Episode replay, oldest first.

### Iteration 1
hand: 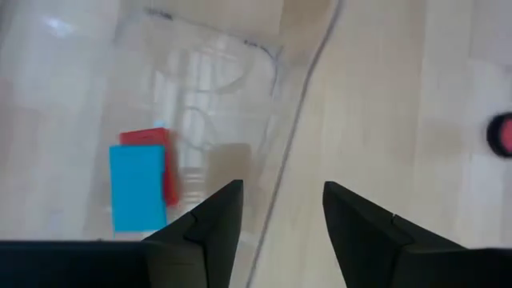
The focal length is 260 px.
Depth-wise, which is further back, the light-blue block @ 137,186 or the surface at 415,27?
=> surface at 415,27

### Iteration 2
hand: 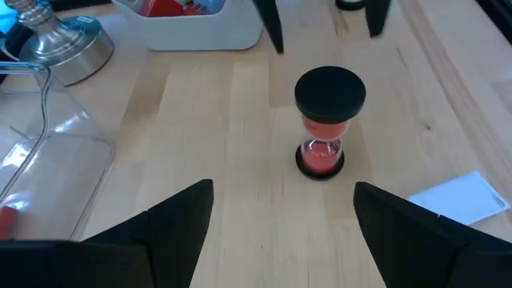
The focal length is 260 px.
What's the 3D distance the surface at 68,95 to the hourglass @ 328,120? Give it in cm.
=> 38.5
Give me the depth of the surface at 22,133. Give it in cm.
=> 34.4
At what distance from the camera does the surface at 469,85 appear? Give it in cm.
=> 27.6

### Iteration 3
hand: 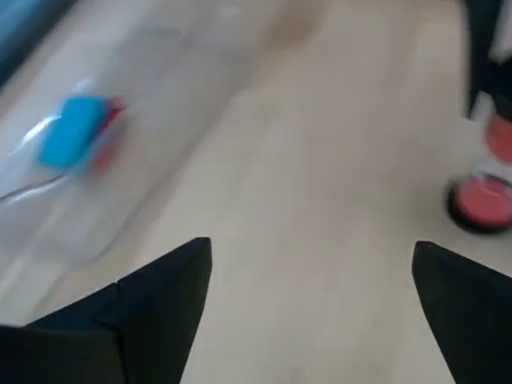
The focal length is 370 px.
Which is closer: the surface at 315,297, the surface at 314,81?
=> surface at 315,297
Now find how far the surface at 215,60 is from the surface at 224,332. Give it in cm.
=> 24.9
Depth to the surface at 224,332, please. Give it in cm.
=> 24.3

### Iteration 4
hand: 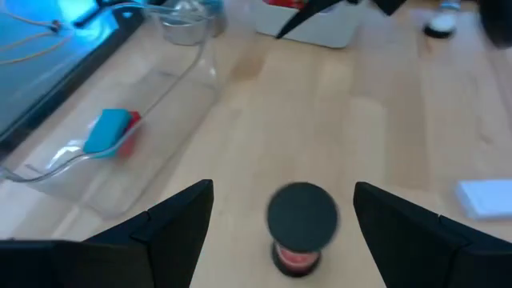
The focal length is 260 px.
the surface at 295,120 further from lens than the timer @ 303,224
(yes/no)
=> yes
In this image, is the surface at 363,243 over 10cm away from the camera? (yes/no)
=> yes
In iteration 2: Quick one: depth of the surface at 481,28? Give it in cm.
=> 31.8
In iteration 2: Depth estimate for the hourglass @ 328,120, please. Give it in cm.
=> 16.5
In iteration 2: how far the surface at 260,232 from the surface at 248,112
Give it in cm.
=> 13.8
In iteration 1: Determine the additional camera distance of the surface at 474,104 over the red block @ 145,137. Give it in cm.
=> 4.2
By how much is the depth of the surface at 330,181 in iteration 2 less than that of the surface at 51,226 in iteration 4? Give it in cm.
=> 3.8
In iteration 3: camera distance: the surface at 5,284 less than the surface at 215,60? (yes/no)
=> yes
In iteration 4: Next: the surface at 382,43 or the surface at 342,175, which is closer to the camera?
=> surface at 342,175
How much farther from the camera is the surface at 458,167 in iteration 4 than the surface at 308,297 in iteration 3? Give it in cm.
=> 4.0
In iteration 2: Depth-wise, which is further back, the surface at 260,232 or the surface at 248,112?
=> surface at 248,112
